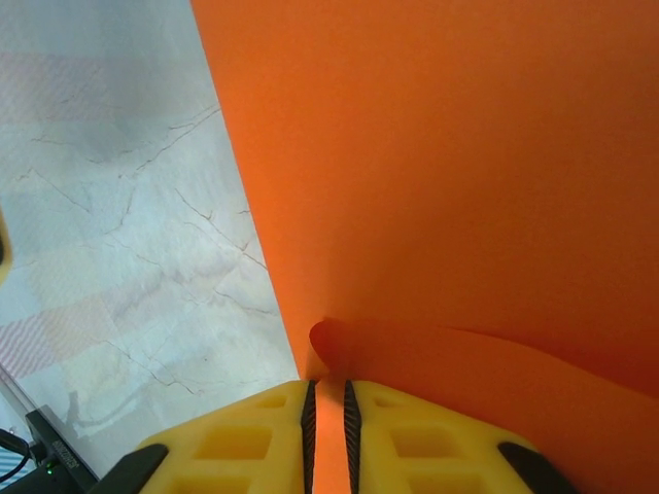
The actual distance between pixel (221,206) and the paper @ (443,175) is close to 61 millimeters.
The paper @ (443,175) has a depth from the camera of 65 millimeters.
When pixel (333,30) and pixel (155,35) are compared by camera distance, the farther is pixel (155,35).
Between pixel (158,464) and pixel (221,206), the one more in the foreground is pixel (158,464).
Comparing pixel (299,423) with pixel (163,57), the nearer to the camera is pixel (299,423).
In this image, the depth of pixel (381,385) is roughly 84 millimeters.
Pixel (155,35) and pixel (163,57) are 6 millimeters apart.
